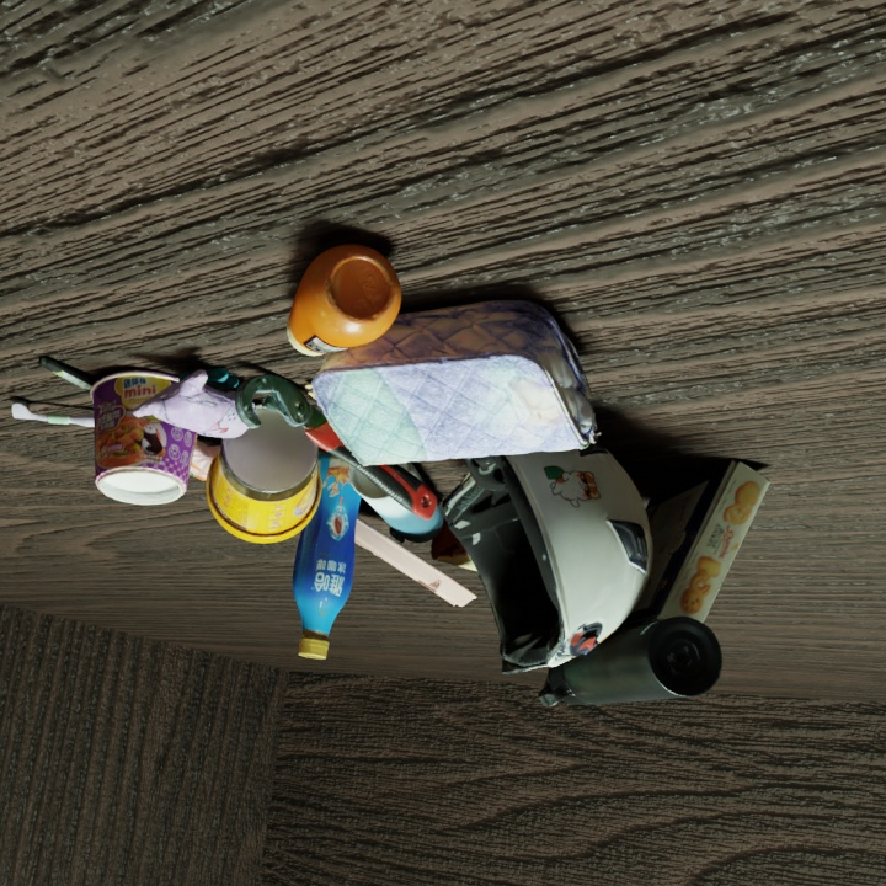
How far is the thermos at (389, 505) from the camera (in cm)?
124.3
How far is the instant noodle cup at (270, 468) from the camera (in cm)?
111.7
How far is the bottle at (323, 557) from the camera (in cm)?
120.5
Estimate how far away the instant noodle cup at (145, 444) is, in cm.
106.5
